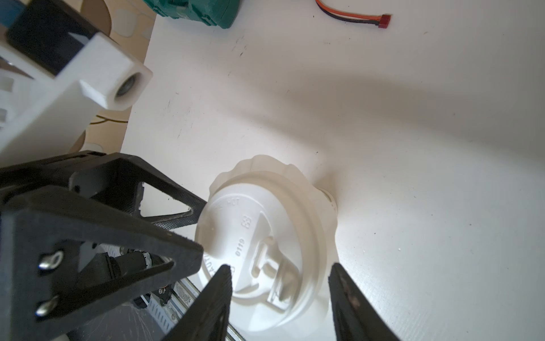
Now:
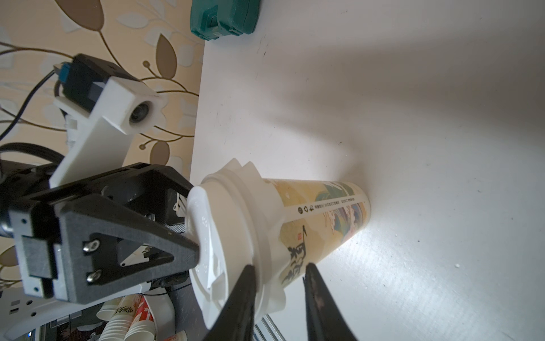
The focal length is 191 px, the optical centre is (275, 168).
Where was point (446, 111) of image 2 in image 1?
[397, 138]
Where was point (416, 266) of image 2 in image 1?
[371, 255]
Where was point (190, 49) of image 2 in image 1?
[132, 17]
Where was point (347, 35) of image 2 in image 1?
[327, 62]
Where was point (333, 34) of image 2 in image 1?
[315, 57]
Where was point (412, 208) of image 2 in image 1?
[370, 209]
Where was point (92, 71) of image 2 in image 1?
moved
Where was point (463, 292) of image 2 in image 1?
[401, 270]
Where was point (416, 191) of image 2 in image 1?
[374, 196]
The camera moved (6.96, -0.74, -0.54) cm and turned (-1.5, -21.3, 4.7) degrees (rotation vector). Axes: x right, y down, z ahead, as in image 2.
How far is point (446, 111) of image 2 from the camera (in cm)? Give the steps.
Match in image 1: (397, 138)
Lens distortion: small
With the camera's turn undone = (397, 138) rotated by (1.5, 21.3, -4.7) degrees = (533, 101)
Shift in x = 533 − 446 = 87 px
Pixels from centre = 533 − 275 = 258 px
Depth = (focal length × move right − pixels from centre × move ahead) / shift = (191 × 6.96 − 258 × (-0.54)) / 87 = (1329.36 − (-139.32)) / 87 = 1468.68 / 87 = 16.9 cm
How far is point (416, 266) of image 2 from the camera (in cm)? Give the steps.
Match in image 1: (371, 255)
Lens distortion: small, but non-square pixels can throw off triangulation
Depth by eye ≈ 18.6 cm
